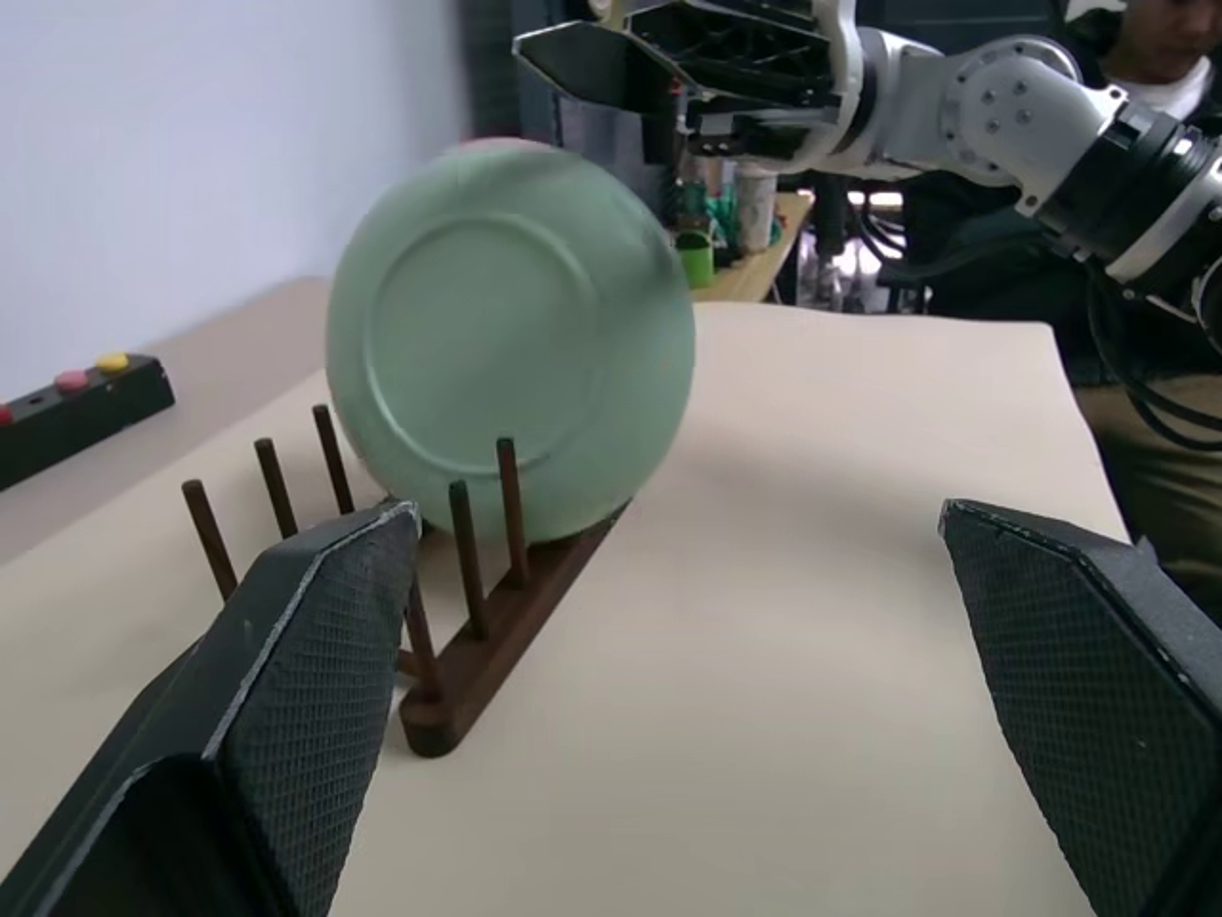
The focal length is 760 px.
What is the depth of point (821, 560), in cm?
36.1
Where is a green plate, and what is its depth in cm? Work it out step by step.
Position in the image: (510, 300)
Edges: (496, 533), (526, 144)
Size in pixels = sqrt((526 - 496)^2 + (533 - 144)^2) = 390 px
Actual size: about 17.1 cm
Depth = focal length * actual size / size in pixels = 760 * 17.1 / 390 = 33.3 cm
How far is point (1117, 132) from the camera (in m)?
0.287
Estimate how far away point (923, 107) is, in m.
0.318
